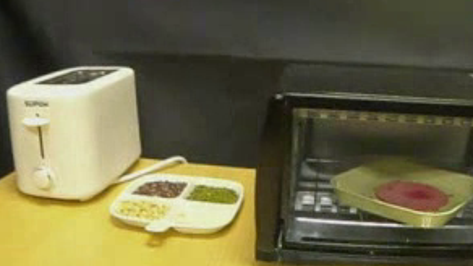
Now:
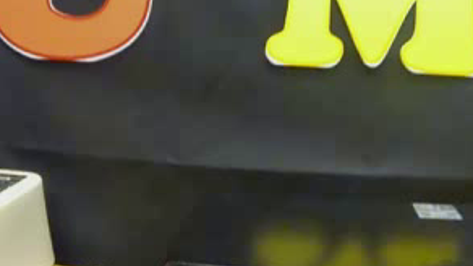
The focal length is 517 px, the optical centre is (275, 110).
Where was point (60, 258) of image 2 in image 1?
[146, 151]
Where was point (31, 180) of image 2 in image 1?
[124, 72]
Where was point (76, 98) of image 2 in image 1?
[160, 4]
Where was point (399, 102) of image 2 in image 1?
[451, 6]
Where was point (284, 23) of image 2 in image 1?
out of view
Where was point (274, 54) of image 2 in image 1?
out of view
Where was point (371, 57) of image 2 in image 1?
out of view
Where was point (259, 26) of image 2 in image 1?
out of view
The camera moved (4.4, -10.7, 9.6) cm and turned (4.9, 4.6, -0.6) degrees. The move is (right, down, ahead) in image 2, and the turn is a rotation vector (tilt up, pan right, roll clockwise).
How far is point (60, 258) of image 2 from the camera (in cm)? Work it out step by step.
Match in image 1: (146, 151)
Lens distortion: too large to triangulate
Estimated depth ≈ 72.9 cm
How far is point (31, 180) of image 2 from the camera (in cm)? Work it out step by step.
Match in image 1: (124, 72)
Lens distortion: too large to triangulate
Estimated depth ≈ 61.2 cm
